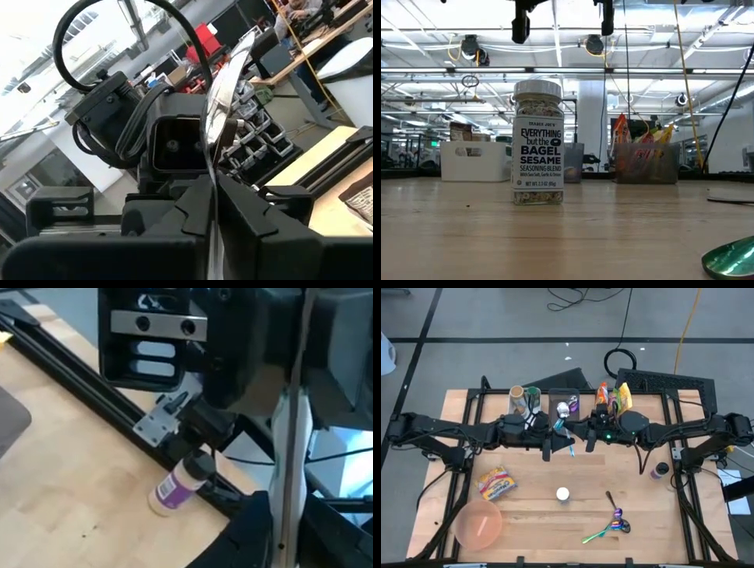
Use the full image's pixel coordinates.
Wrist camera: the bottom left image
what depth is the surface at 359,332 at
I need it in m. 0.080 metres
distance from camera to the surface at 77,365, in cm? 64.4 centimetres
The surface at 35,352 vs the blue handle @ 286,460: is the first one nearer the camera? no
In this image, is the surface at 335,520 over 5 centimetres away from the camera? yes
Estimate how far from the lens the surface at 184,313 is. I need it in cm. 14.9 centimetres
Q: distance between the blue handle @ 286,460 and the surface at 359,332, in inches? 1.5 inches
